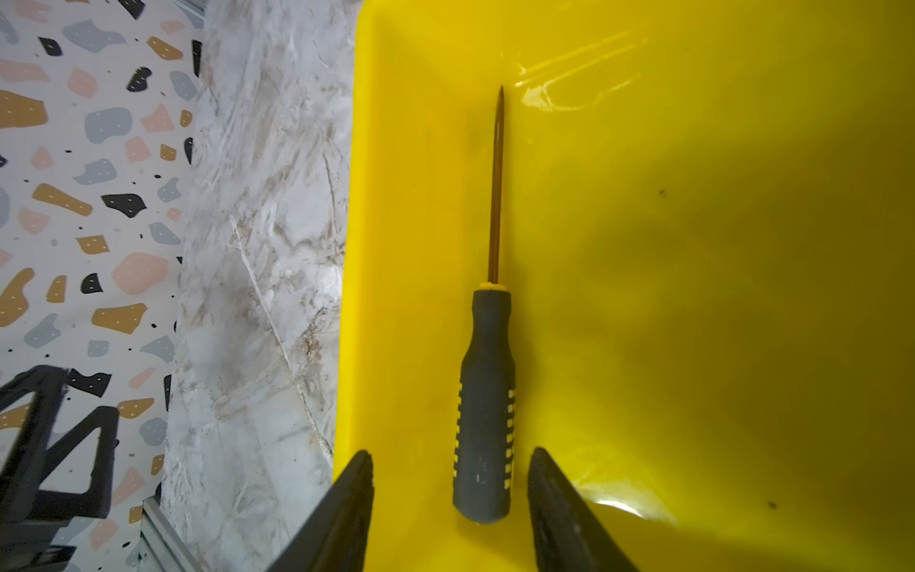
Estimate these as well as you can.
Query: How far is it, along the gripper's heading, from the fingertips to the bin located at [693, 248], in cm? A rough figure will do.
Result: Around 5 centimetres
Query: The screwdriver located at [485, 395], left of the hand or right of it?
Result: Right
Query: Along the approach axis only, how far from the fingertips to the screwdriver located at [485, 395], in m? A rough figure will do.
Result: Around 0.03 metres
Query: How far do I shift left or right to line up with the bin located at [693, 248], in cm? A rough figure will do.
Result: Right 9 centimetres
